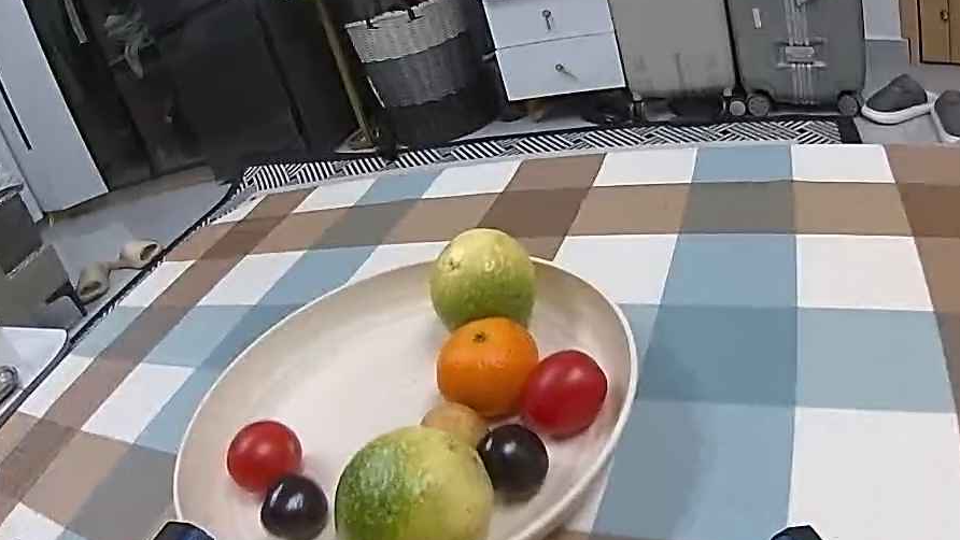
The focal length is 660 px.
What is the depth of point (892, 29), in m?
1.632
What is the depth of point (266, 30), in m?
1.848
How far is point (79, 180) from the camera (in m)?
2.731
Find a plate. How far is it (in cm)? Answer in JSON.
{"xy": [342, 371], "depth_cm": 32.4}
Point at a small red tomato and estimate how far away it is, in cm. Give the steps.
Location: (564, 396)
Endpoints: (533, 373), (597, 415)
Apparent span = sqrt((597 - 533)^2 + (415 - 373)^2) = 77 px
Actual span: about 2.8 cm
Distance = focal length * actual span / apparent span = 660 * 2.8 / 77 = 24.0 cm
